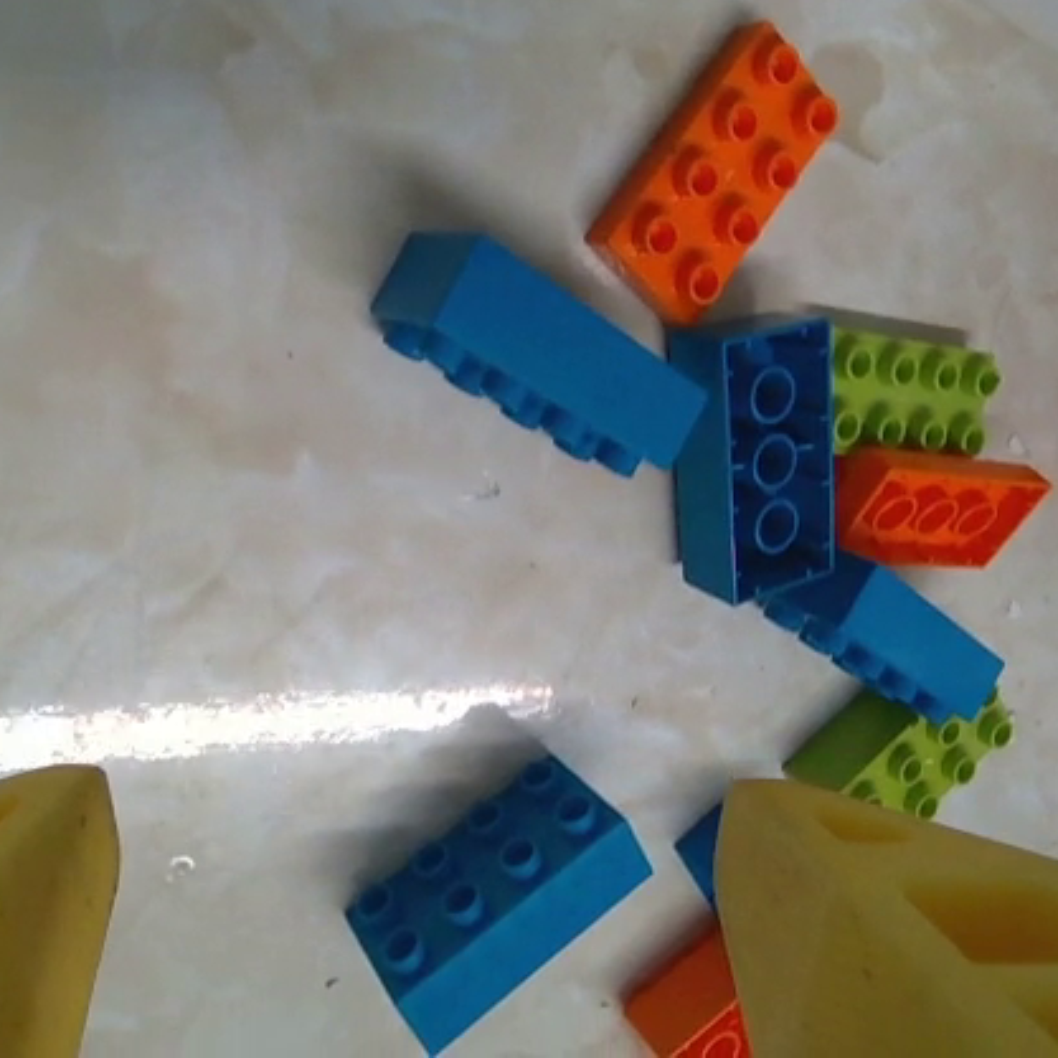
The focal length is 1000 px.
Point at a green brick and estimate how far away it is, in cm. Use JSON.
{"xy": [904, 391], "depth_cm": 25.9}
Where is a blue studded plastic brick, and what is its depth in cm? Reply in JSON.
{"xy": [460, 303], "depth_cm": 18.1}
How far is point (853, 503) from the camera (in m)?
0.251
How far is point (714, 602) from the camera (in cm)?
26.2
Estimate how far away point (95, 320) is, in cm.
18.6
